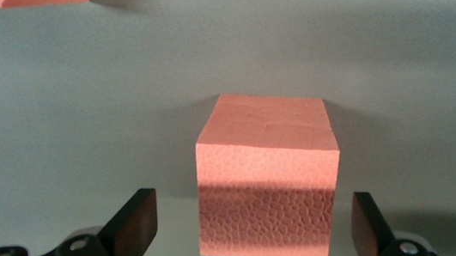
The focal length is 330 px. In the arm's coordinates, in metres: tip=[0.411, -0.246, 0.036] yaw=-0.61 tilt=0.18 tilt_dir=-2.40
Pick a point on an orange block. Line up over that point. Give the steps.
Orange block: pixel (267, 183)
Going straight down, the gripper lands at: (254, 208)
Error right in the picture ≈ 0.008 m
Error up in the picture ≈ 0.027 m
Picture right, in the arm's axes = (cos(yaw), sin(yaw)) = (cos(-0.61), sin(-0.61)) = (0.820, -0.573)
Picture up, in the arm's axes = (-sin(yaw), cos(yaw)) = (0.573, 0.820)
Move = error right × picture right + error up × picture up = 0.008 × (0.820, -0.573) + 0.027 × (0.573, 0.820) = (0.022, 0.018) m
Goal = tip + move = (0.411, -0.246) + (0.022, 0.018) = (0.433, -0.228) m
Distance to move = √(0.022² + 0.018²) = 0.028 m
Lined up to begin with (within 0.02 m)? 0.028 ≥ 0.02, so no
